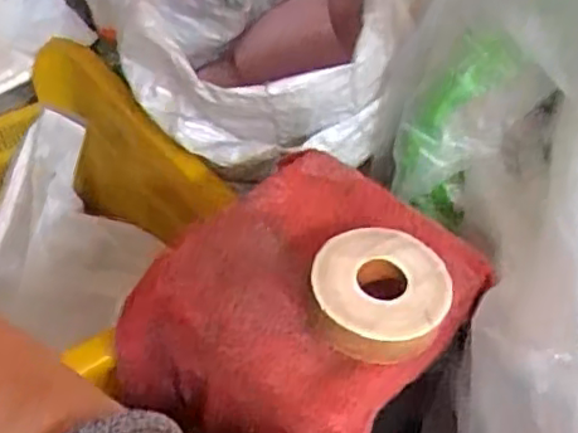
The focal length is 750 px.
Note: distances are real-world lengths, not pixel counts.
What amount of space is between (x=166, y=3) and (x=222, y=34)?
9.5 cm

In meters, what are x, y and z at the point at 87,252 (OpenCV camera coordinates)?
(-0.251, 0.045, 0.929)

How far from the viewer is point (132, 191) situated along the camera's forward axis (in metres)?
0.90

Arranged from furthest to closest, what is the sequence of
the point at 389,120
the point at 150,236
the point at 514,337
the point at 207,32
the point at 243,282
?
the point at 207,32 → the point at 150,236 → the point at 389,120 → the point at 243,282 → the point at 514,337

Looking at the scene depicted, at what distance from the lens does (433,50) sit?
704 millimetres

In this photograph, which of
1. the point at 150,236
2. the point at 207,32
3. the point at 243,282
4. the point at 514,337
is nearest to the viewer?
the point at 514,337

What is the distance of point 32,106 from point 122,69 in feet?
0.59

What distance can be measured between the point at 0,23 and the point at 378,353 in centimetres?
70.0

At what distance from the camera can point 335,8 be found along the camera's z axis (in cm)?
101.2

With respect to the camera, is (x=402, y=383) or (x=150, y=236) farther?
(x=150, y=236)

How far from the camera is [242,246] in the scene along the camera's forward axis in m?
0.57

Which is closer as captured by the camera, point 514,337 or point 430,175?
point 514,337

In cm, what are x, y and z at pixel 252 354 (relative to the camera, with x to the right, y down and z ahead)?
(-2.6, 9.7, 52.0)

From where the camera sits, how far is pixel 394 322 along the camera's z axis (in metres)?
0.51

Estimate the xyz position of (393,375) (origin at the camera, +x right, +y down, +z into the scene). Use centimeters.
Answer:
(7.3, 11.1, 51.8)

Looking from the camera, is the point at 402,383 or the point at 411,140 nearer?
the point at 402,383

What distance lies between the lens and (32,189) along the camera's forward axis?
0.96 metres

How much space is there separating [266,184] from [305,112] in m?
0.12

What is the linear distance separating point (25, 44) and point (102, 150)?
0.16m

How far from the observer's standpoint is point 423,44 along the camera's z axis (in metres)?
0.70

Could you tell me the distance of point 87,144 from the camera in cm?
95.4

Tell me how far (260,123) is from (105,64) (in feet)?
0.88

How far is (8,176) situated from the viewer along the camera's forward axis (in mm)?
976
